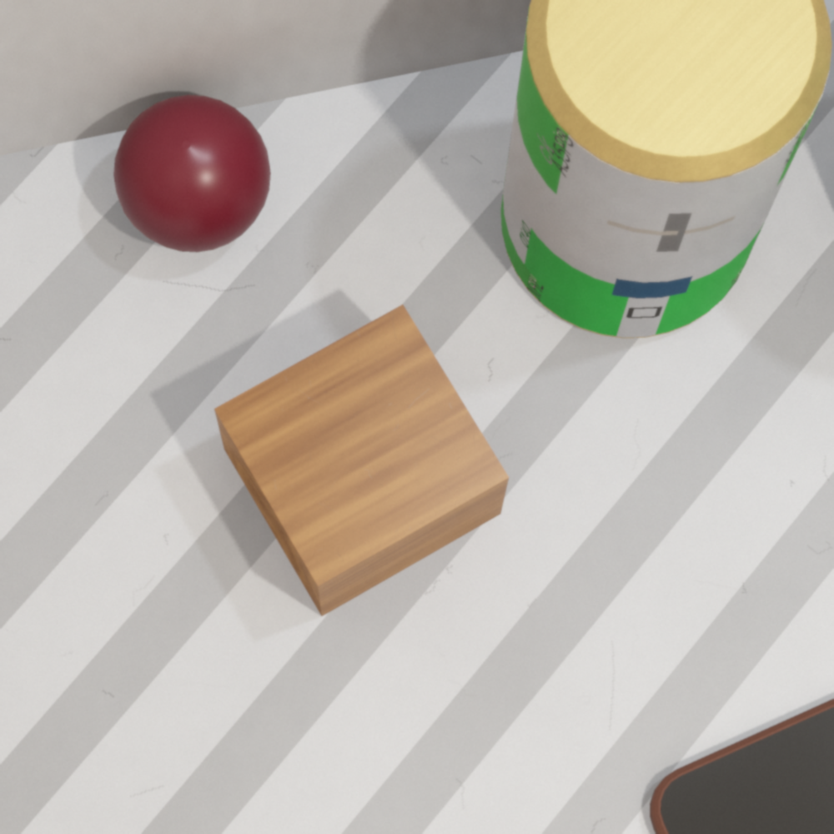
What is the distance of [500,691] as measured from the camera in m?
0.606

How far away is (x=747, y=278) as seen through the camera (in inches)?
25.00

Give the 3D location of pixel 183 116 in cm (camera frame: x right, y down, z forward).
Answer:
(-5.8, -7.5, 60.4)

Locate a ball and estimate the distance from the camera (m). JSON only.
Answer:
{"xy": [192, 173], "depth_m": 0.599}

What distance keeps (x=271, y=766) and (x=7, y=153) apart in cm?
17.6

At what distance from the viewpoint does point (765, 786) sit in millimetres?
592

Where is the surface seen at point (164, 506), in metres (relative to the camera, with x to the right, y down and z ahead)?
(-0.064, 0.023, 0.617)

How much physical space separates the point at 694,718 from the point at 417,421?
0.103 meters

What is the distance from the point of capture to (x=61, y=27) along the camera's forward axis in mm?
576

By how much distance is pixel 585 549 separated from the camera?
0.615 m

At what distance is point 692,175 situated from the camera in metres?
0.515

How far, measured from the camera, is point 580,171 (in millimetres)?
531

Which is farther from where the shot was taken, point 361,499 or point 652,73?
point 361,499

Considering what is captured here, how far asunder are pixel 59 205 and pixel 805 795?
243mm

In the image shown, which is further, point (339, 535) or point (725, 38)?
point (339, 535)

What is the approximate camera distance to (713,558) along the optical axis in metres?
0.615

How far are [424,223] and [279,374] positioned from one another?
7.5 cm

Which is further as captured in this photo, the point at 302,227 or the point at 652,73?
the point at 302,227

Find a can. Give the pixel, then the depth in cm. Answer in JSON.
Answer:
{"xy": [653, 150], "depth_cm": 51.3}
